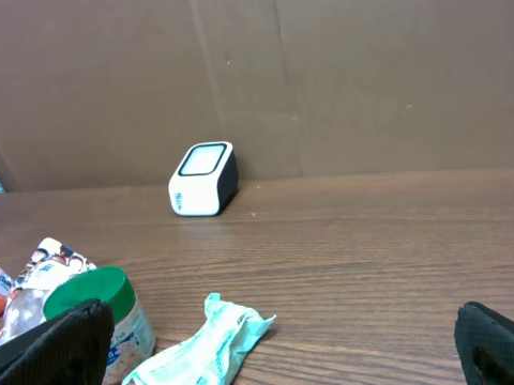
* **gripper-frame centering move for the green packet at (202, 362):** left 3 in; down 7 in
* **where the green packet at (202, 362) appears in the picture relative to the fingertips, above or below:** below
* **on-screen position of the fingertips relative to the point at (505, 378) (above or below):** above
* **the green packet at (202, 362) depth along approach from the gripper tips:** 5 in
